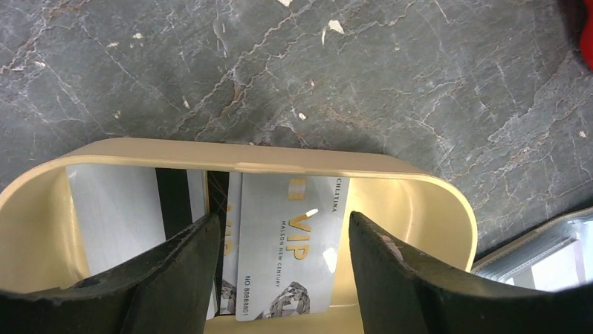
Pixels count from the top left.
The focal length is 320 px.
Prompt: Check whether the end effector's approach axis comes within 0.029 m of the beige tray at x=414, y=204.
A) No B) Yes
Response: A

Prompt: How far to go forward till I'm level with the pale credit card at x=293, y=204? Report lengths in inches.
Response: 0.3 in

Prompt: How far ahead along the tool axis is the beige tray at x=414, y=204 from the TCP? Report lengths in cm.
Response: 1.8 cm

